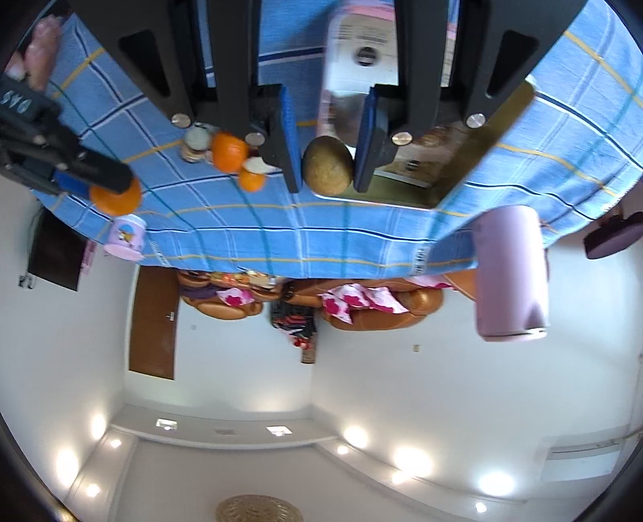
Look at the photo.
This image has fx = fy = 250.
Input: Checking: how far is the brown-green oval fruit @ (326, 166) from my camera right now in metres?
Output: 0.11
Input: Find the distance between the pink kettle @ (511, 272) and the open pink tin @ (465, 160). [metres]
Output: 0.21
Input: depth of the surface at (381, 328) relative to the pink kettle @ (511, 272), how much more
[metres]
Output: 2.54
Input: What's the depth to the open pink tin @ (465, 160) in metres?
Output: 0.21
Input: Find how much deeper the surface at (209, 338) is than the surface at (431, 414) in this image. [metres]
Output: 1.61
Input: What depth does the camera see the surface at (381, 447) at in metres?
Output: 2.46
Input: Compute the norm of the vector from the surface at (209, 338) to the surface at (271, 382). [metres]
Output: 1.39
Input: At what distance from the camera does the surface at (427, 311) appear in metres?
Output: 2.38
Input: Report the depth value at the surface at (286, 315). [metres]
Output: 3.91
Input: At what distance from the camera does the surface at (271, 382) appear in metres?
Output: 3.98
